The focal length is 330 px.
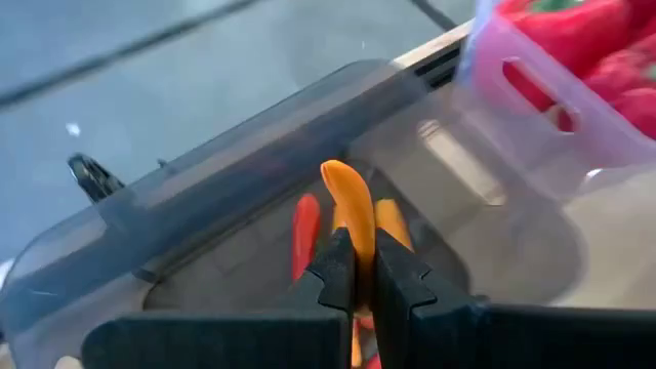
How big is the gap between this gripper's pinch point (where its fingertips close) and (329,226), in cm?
10.3

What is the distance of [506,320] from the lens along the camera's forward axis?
0.035m

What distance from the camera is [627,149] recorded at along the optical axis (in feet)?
0.527

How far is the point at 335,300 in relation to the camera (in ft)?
0.198

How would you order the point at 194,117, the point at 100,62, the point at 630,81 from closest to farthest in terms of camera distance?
the point at 630,81, the point at 194,117, the point at 100,62

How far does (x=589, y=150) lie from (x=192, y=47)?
1.584 metres

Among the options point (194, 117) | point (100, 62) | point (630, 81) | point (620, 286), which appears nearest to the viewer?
point (630, 81)

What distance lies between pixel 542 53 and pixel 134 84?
5.000 ft

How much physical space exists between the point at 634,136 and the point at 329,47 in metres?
1.449

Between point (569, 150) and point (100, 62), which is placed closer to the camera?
point (569, 150)

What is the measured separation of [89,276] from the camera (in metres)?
0.176

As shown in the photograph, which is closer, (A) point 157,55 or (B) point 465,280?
(B) point 465,280

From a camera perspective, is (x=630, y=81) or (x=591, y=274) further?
(x=591, y=274)

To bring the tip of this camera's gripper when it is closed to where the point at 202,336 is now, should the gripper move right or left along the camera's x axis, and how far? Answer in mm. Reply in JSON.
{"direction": "left", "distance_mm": 24}

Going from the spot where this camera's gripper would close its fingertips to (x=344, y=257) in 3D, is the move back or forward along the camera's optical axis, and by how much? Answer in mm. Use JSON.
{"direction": "back", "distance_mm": 29}

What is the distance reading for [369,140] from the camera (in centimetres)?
24.1

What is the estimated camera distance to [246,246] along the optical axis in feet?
0.674

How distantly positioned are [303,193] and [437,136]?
4.23 inches

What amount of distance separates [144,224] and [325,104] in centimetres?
13.0

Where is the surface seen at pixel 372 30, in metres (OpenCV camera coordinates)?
(0.197, -0.728, 1.533)

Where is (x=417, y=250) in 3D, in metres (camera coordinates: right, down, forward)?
(0.055, 0.040, 0.207)

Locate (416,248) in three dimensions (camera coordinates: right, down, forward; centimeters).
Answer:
(5.4, 3.8, 20.8)

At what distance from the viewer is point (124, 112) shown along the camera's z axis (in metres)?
1.283

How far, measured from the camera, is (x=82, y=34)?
57.58 inches

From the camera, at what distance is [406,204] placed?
221mm

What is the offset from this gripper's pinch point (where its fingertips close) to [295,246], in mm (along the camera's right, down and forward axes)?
(-31, 17, 90)

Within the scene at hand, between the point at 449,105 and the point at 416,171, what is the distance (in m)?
0.068
